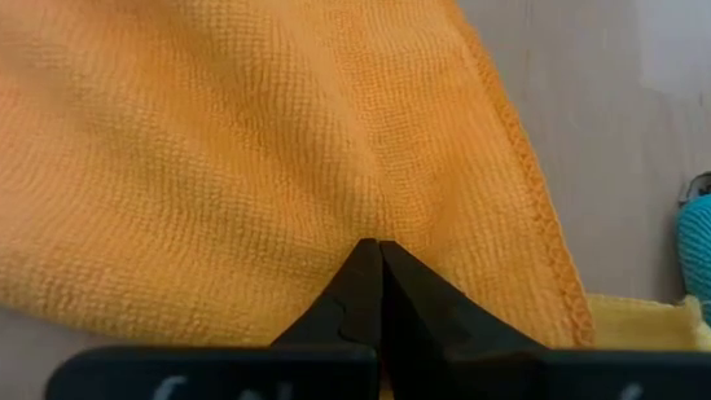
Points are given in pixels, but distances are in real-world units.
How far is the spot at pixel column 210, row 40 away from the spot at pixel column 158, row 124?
The estimated distance from the spot at pixel column 158, row 124 to the spot at pixel column 210, row 40 is 2.5 cm.
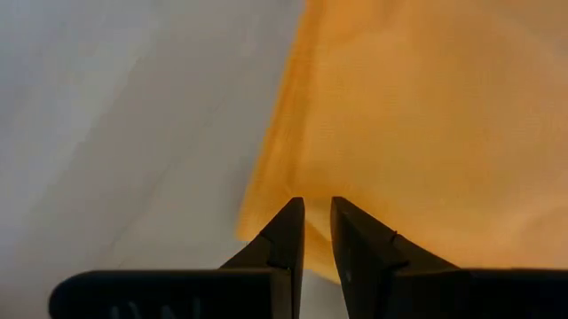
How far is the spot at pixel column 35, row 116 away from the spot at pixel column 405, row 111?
The estimated distance from the spot at pixel column 405, row 111 to the spot at pixel column 35, row 116 is 18.9 cm.
